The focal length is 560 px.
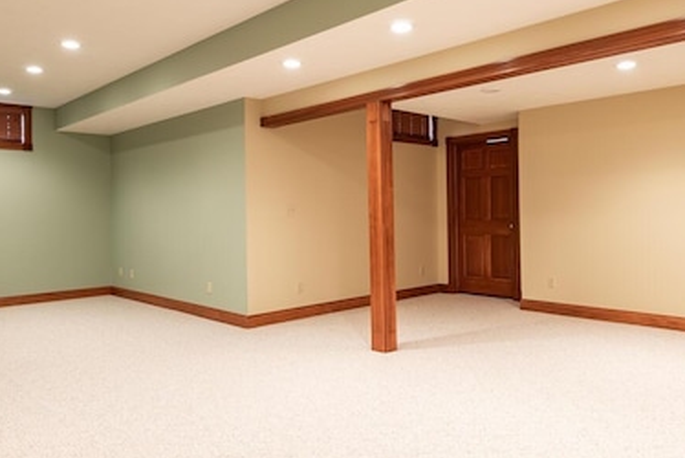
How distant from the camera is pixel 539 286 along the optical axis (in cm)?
663

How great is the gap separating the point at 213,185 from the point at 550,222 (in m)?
4.00

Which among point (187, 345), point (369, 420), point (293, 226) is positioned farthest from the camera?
point (293, 226)

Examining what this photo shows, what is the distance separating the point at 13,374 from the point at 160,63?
3073mm

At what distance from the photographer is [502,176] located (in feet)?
24.9

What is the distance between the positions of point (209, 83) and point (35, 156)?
422 centimetres

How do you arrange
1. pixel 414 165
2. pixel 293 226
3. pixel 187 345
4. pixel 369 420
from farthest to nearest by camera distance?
pixel 414 165
pixel 293 226
pixel 187 345
pixel 369 420

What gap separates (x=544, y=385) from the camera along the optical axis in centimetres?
387

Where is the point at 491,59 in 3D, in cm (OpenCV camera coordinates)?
(110, -124, 401)

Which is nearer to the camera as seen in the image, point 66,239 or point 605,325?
point 605,325

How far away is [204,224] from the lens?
689cm

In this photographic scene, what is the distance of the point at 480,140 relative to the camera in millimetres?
7836

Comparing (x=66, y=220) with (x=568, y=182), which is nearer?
(x=568, y=182)

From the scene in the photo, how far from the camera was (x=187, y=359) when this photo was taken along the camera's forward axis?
196 inches

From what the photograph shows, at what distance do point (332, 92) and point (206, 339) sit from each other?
8.96ft

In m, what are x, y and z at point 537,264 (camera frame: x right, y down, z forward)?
(2.37, 0.43, 6.63)

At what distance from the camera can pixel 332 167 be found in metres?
7.02

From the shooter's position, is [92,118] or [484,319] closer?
[484,319]

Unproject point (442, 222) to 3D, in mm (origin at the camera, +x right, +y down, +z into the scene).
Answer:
(1508, -98, 8293)

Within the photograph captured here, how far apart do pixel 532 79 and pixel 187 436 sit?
156 inches

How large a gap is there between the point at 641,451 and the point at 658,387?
3.81 ft

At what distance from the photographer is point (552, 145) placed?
647 cm

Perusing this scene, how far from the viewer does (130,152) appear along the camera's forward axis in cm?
845
